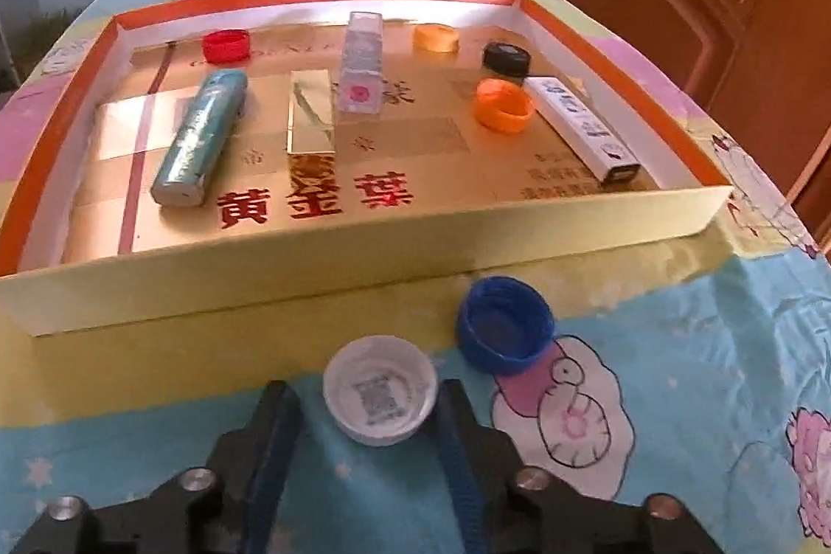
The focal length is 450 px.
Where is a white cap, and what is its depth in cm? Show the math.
Position in the image: (377, 384)
Edges: (340, 428), (419, 349)
Apparent size = sqrt((419 - 340)**2 + (428 - 349)**2) = 112 px
True size ~ 2.9 cm
Distance from the camera = focal length * true size / apparent size = 450 * 2.9 / 112 = 11.7 cm
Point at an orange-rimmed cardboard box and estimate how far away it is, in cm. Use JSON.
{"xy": [176, 261], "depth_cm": 11.8}
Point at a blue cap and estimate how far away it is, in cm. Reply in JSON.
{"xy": [503, 321], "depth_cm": 13.8}
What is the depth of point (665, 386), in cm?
13.1
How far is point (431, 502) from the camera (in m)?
0.109
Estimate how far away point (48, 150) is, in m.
0.152
